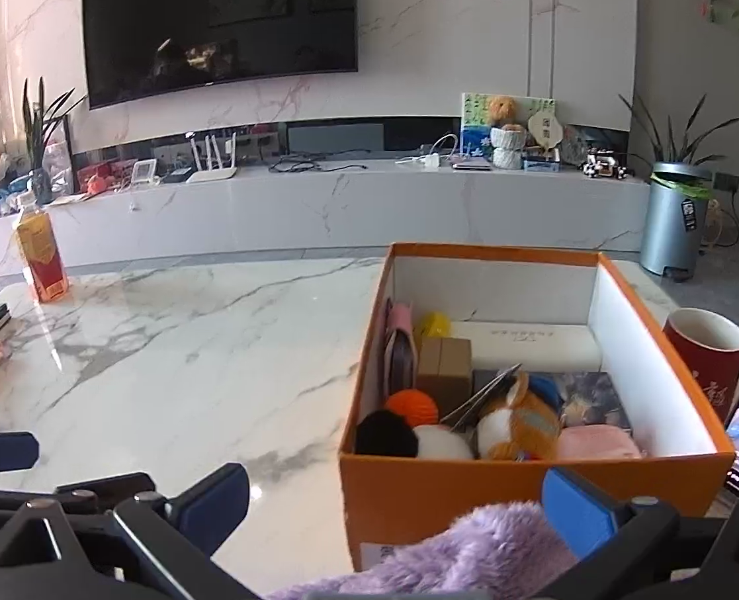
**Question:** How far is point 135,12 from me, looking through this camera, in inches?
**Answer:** 65.1 in

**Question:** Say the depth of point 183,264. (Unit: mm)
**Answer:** 1901 mm

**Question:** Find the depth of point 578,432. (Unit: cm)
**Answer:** 32.4 cm

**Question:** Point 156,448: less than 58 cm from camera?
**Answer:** yes

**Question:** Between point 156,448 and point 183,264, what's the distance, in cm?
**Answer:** 163.1 cm

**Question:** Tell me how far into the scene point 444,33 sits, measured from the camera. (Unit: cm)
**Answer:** 177.4 cm

